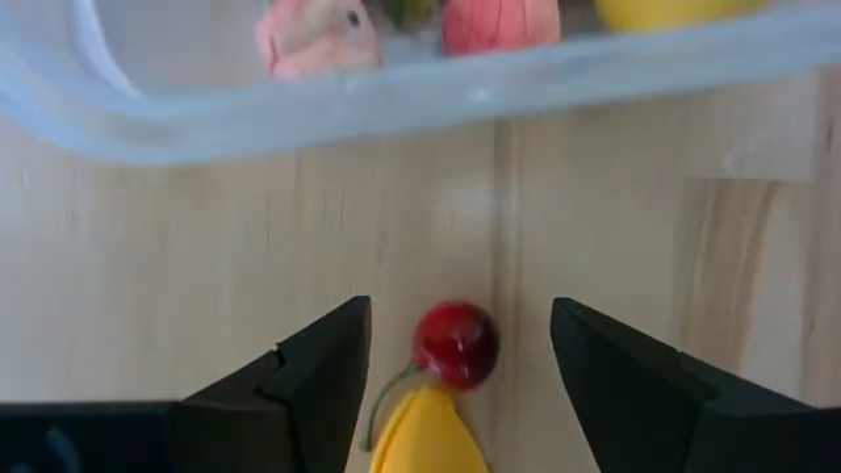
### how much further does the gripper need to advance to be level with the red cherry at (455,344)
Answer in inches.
The red cherry at (455,344) is 0.2 inches ahead.

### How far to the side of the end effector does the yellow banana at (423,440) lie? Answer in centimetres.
Something like 1.0 centimetres to the left.

